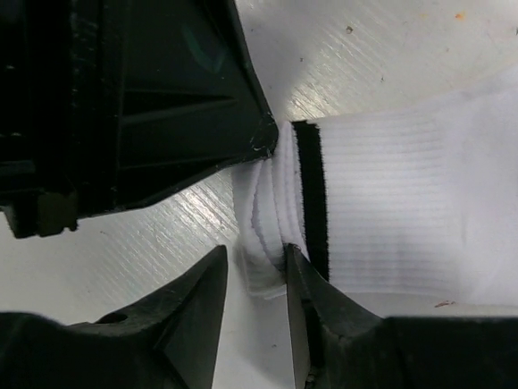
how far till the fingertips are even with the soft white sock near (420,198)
1.8 cm

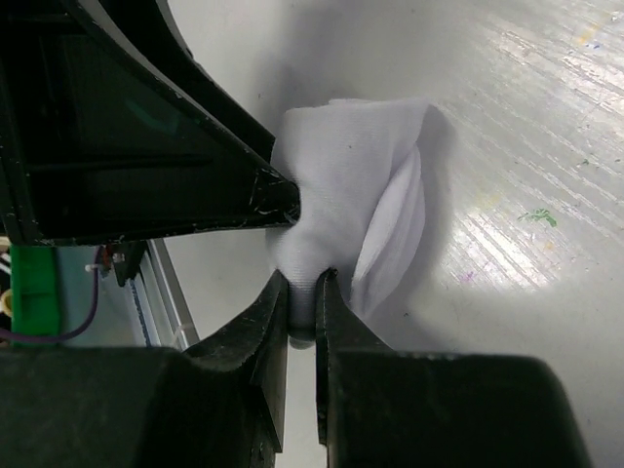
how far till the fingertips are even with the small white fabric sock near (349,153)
2.0 cm

